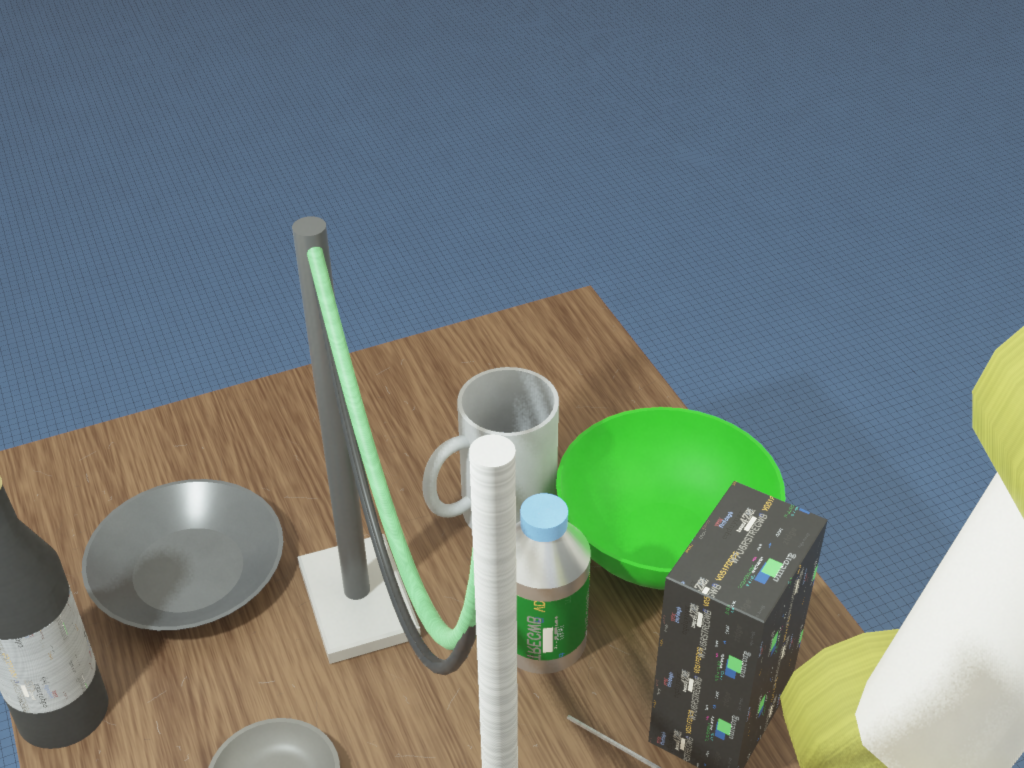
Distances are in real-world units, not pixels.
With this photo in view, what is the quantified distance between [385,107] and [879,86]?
1.010 m

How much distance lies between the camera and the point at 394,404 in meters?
1.117

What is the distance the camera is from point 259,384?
1.137 meters

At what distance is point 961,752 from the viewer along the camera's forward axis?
61.5cm

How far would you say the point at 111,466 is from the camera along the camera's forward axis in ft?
3.498

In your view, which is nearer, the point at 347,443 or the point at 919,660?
the point at 919,660

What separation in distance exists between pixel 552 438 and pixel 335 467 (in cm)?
17.4

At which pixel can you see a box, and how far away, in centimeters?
(733, 627), 75.7 centimeters

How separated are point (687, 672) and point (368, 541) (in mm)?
283

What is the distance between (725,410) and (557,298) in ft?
2.849

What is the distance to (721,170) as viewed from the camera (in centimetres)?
252.4

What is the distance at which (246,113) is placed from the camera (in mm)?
2691

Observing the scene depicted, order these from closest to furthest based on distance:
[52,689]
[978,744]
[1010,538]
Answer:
1. [1010,538]
2. [978,744]
3. [52,689]

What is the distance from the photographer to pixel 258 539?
991 millimetres

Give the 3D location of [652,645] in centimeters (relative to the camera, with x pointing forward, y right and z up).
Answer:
(93.2, 9.8, -18.1)

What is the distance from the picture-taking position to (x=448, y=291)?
2256 millimetres

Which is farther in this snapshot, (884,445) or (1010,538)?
(884,445)

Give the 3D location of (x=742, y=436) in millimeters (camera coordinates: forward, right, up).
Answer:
(1007, 173, -39)

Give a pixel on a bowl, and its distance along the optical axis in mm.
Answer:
[655,485], 1036 mm
